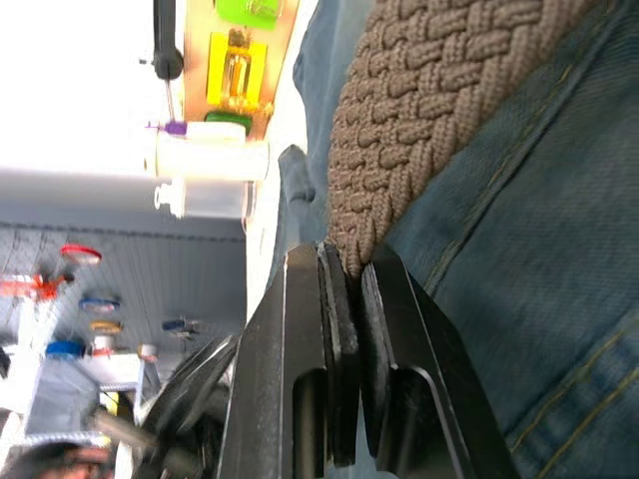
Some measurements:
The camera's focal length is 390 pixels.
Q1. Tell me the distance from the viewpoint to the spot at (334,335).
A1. Looks like 6.3 cm.

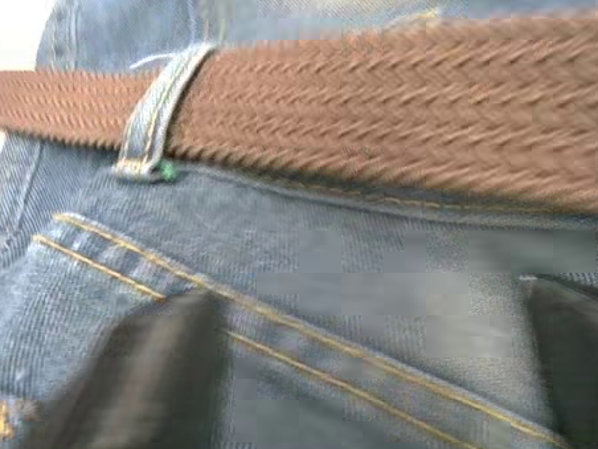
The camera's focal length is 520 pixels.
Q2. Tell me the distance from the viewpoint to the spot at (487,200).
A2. Looks like 9.9 cm.

